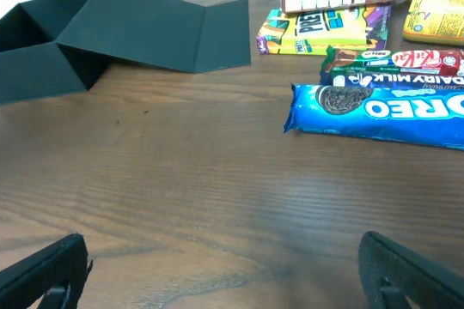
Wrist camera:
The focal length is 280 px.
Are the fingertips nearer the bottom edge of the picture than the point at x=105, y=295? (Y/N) N
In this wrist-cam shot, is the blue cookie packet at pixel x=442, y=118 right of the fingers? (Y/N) Y
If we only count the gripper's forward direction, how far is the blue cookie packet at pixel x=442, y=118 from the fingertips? 5.2 inches
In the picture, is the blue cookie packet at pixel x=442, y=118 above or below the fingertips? above
